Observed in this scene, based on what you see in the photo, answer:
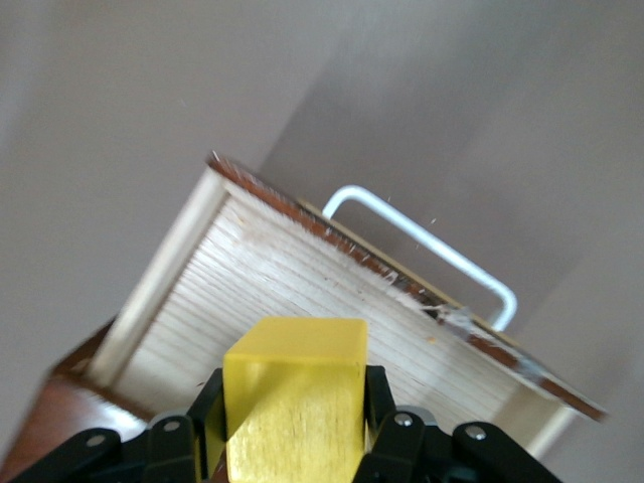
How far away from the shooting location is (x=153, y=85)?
15.30 inches

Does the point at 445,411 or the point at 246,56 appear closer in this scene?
the point at 445,411

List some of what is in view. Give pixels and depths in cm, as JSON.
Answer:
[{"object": "white U-shaped handle", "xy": [434, 246], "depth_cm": 42.8}, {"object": "block", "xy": [294, 397], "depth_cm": 13.6}]

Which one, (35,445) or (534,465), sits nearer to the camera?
(534,465)

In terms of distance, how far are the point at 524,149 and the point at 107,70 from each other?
1.423ft

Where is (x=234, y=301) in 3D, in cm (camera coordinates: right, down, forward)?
(-7.5, 4.9, 32.5)

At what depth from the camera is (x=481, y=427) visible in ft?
0.348

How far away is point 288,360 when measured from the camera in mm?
135

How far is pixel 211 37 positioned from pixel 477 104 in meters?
0.274

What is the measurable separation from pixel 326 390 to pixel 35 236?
43.4cm

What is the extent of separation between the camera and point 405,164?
0.409 meters

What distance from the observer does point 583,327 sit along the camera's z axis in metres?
0.450

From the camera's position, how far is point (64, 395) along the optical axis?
26.4 cm

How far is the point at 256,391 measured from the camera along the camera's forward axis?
13.7 centimetres

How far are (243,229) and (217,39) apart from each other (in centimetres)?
20.7

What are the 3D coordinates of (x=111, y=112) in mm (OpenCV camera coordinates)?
(-218, -134, 394)

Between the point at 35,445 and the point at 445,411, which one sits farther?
the point at 445,411

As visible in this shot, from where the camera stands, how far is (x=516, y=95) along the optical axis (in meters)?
0.392
